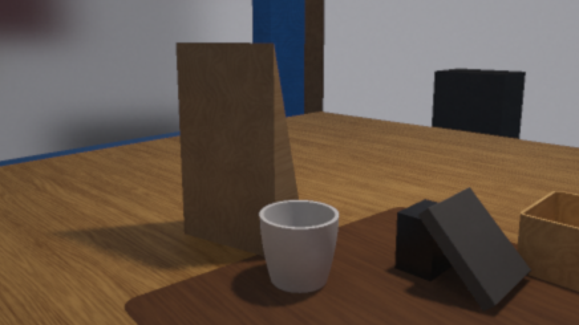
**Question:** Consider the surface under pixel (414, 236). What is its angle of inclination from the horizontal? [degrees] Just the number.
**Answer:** 90

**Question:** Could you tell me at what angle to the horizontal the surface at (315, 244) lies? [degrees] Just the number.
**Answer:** 84

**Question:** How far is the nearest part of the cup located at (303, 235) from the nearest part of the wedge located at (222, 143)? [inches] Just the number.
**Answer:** 0.3

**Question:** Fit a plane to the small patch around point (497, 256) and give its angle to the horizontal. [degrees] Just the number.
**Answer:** 46

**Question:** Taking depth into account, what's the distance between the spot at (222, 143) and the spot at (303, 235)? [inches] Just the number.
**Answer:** 4.9

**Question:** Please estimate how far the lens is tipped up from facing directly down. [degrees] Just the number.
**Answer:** 75

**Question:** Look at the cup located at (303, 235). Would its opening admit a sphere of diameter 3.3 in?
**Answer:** no

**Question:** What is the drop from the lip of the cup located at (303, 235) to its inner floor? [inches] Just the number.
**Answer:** 2.0

